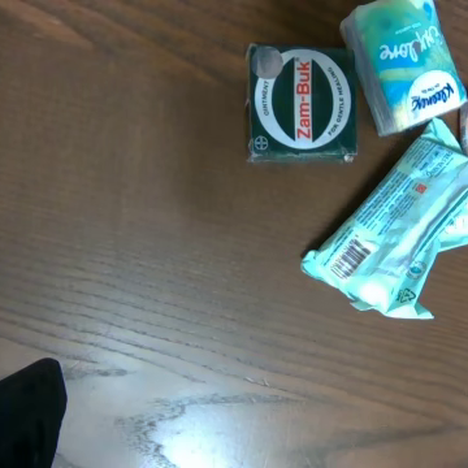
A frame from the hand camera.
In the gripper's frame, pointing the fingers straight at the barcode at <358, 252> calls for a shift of 5.3 centimetres right and 4.4 centimetres down.
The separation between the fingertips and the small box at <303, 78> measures 18.9 centimetres.
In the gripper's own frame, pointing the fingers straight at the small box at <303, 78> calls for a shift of 2.0 centimetres right and 4.7 centimetres up.
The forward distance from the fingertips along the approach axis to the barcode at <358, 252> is 14.4 centimetres.
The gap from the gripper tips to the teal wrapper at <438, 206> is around 18.3 centimetres.
